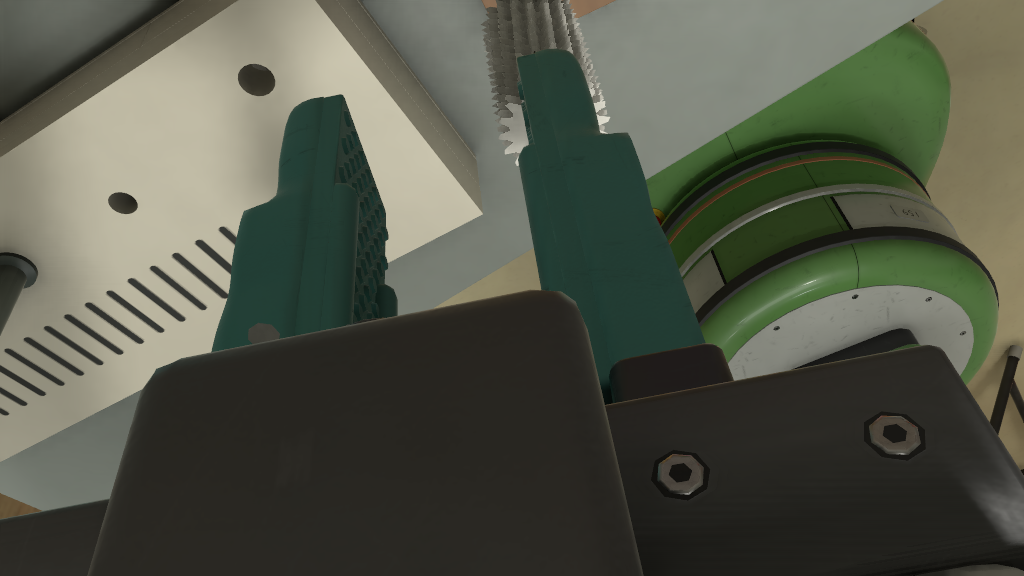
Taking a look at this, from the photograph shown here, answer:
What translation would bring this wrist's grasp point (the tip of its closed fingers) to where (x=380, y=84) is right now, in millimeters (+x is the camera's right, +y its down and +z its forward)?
(-34, -44, 139)

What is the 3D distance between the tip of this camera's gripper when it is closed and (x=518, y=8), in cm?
6.4

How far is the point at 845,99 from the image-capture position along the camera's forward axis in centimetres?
101.7

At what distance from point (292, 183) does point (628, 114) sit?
257 mm

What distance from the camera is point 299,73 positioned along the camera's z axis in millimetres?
288

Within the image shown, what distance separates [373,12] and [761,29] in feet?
0.516

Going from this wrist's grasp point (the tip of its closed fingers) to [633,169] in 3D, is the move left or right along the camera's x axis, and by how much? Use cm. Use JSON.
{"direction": "right", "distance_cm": 2.9}

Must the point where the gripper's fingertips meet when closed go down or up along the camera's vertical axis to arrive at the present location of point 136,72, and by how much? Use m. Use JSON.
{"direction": "up", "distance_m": 0.045}

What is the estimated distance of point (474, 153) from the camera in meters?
0.370

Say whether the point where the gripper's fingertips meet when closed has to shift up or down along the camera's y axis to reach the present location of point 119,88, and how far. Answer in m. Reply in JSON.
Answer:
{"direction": "up", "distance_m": 0.041}

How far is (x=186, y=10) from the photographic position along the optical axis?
29.4 cm

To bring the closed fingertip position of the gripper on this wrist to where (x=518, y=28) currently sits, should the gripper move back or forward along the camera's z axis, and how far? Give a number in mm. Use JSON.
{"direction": "forward", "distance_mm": 39}

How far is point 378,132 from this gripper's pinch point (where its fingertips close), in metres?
0.160

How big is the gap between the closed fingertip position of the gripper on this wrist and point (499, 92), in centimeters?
3.8

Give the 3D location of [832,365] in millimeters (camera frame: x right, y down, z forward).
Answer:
(29, 7, 75)

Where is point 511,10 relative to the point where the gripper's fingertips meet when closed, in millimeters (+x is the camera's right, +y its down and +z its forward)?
(12, -39, 45)

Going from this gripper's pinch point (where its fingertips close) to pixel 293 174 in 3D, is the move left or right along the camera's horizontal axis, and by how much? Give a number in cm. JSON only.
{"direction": "left", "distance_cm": 2.2}

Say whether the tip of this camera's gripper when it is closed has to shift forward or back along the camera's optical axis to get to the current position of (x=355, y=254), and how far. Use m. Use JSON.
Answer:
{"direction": "back", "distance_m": 0.036}

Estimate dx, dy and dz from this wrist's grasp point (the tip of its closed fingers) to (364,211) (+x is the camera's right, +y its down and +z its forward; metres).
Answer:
(-0.013, 0.015, -0.013)

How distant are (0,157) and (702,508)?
1.027 feet
